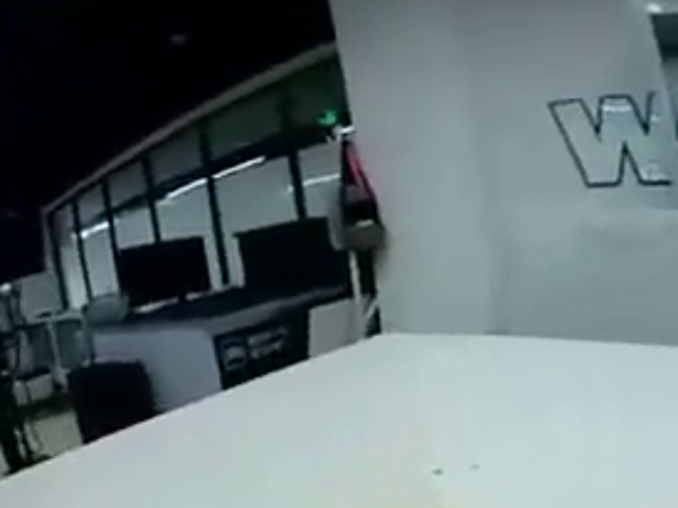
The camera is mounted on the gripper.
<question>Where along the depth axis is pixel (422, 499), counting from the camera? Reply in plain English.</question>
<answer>Pixel (422, 499) lies at roughly 1.3 feet from the camera.</answer>
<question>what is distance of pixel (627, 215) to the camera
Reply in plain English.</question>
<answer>Looking through the camera, pixel (627, 215) is about 3.1 feet away.</answer>
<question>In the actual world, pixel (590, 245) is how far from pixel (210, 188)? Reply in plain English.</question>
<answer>Measured point to point, pixel (590, 245) and pixel (210, 188) are 12.0 feet apart.</answer>
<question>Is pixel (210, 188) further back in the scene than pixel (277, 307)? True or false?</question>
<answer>True.</answer>
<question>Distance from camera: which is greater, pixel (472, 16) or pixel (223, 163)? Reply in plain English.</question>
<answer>From the camera's viewpoint, the farther of pixel (472, 16) and pixel (223, 163) is pixel (223, 163).</answer>
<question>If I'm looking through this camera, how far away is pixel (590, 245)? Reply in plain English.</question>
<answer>The photo places pixel (590, 245) at a depth of 3.2 feet.</answer>
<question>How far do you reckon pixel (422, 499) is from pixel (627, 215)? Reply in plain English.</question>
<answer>As the crow flies, pixel (422, 499) to pixel (627, 215) is 2.6 feet.</answer>
